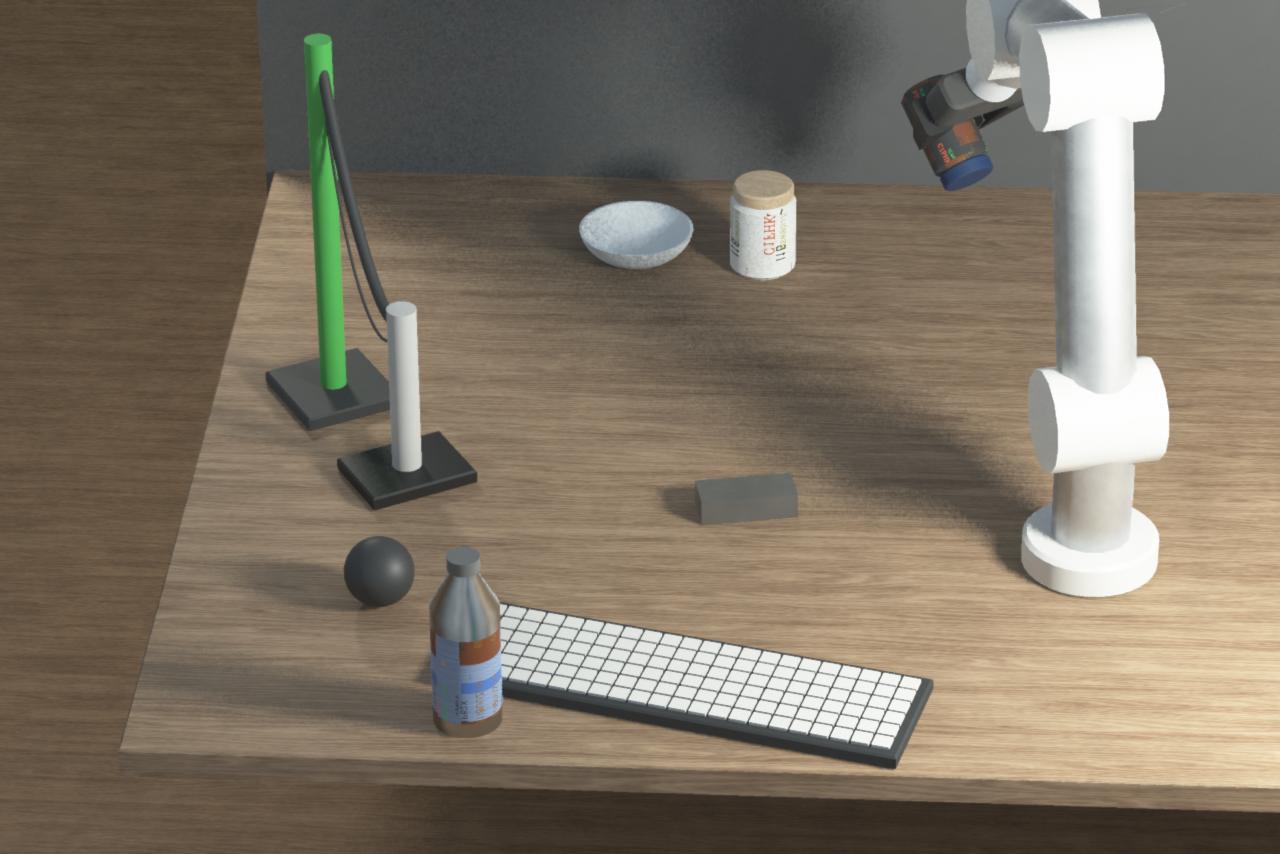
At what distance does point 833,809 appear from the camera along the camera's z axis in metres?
5.101

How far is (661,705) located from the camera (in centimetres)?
403.4

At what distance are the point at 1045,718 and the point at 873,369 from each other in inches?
24.81

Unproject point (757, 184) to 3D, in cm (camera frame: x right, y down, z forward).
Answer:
(12.3, -25.5, 469.8)

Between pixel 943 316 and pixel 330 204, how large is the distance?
2.233 feet

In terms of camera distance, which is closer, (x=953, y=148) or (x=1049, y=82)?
(x=1049, y=82)

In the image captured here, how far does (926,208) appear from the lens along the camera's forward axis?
191.35 inches

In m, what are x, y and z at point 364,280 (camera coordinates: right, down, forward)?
(-0.291, -0.155, 4.730)

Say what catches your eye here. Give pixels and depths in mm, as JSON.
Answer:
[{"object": "jar", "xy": [763, 225], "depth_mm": 4686}, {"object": "ball", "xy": [379, 571], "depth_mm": 4159}]

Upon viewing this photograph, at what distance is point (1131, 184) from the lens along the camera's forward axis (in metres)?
4.085

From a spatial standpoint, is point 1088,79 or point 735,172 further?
point 735,172

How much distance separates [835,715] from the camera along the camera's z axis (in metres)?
4.019

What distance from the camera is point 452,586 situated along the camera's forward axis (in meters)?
3.958

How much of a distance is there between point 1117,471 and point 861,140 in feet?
2.691

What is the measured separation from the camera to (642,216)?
4807 mm

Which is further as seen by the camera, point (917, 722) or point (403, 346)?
point (403, 346)

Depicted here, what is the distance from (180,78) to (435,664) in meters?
2.812

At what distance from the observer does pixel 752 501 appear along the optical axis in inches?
169.86
